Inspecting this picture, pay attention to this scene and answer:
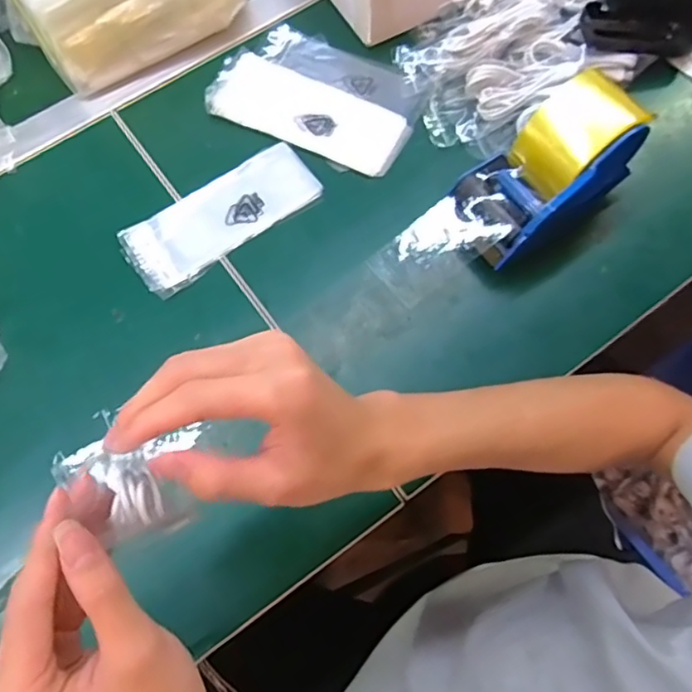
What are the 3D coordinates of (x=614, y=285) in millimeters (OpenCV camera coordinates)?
(223, -50, 506)

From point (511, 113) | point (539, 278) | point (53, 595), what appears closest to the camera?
point (53, 595)

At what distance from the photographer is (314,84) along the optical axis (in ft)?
1.850

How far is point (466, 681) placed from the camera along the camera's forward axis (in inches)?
16.14

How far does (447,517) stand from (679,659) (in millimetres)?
734

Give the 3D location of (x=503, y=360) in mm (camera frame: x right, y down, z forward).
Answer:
(127, 11, 490)

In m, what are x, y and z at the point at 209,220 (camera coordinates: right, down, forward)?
(-0.120, -0.110, 0.527)

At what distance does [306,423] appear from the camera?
27.3 centimetres

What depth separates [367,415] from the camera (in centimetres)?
32.1

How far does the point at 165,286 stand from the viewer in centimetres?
50.2

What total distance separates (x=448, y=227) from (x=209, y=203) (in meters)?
0.211

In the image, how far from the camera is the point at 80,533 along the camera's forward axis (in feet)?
0.826

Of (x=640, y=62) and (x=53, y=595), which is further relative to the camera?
(x=640, y=62)

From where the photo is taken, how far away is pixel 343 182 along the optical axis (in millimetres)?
537

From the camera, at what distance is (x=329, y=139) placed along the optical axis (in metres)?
0.548

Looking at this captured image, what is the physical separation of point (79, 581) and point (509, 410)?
0.811 ft

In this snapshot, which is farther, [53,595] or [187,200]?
[187,200]

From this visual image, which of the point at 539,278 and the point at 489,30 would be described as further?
the point at 489,30

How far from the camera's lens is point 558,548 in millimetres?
709

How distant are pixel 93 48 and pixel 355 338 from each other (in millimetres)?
354

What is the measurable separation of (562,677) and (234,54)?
57.2 centimetres

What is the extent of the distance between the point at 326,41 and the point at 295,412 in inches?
18.65

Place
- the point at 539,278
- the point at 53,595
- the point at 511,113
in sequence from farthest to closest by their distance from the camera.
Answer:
the point at 511,113 > the point at 539,278 > the point at 53,595
